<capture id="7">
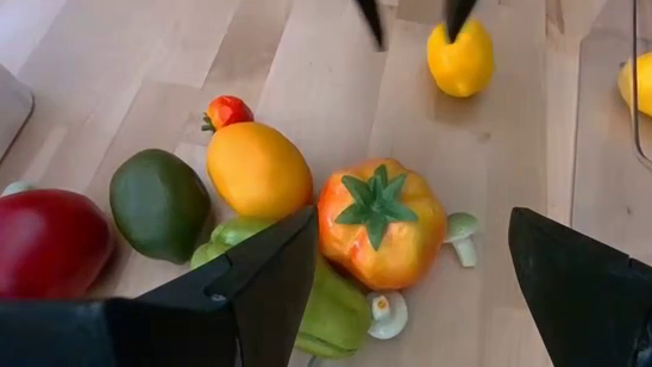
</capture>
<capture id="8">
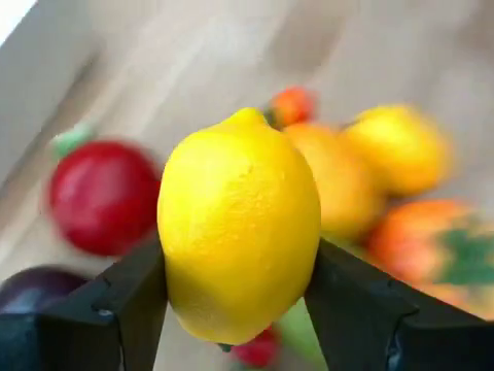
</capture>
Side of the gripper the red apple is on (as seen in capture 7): left
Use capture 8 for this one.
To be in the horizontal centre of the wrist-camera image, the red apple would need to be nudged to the right.
